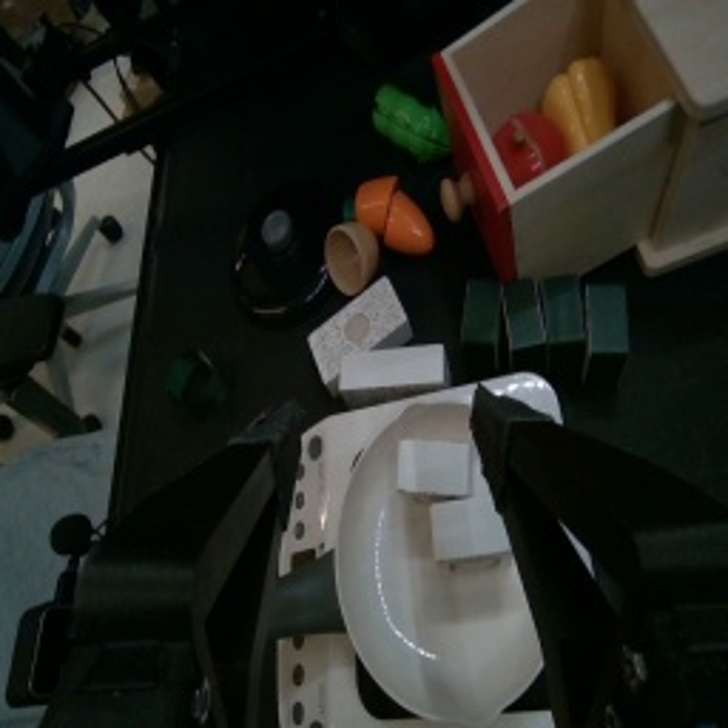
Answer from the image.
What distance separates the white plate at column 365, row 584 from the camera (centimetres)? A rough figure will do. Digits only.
25
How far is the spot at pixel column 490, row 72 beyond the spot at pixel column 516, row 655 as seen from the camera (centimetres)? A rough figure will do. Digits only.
9
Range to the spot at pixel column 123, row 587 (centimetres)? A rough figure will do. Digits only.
7
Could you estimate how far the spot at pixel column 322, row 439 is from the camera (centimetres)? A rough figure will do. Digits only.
29
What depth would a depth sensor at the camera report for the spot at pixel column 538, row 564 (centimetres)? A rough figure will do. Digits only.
11
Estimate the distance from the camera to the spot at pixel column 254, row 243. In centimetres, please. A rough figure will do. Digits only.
39
